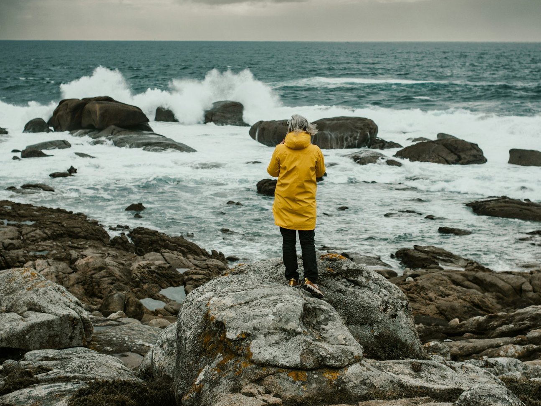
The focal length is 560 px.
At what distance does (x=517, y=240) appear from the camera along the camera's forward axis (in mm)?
15210

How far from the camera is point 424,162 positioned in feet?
80.9

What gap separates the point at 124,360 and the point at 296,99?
145 ft

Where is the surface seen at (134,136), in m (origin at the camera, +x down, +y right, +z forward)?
(-3.42, -6.94, 28.74)

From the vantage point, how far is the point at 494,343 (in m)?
8.66

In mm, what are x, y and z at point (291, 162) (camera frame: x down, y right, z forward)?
(-445, 235, 6108)

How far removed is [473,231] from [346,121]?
14.1 metres

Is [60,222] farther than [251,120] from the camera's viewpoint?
No

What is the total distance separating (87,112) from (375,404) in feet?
98.5

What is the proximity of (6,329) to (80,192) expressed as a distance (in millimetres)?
14047

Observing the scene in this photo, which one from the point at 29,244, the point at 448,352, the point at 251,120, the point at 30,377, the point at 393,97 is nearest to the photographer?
the point at 30,377

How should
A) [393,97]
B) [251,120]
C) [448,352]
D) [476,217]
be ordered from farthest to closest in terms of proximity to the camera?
[393,97] → [251,120] → [476,217] → [448,352]

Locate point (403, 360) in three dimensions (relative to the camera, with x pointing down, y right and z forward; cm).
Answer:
(157, 134, 559)

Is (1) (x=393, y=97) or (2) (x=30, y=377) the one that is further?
(1) (x=393, y=97)

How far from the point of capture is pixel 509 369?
21.9 feet

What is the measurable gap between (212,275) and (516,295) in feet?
21.3

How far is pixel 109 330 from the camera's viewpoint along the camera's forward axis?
25.6ft

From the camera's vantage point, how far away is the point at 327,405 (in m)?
4.38

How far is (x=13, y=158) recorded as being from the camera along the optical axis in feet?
79.8

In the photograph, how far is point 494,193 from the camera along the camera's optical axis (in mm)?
20093

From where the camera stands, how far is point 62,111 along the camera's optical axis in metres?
32.7

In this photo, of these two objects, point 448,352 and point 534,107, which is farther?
point 534,107

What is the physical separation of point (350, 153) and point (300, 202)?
21.1 meters
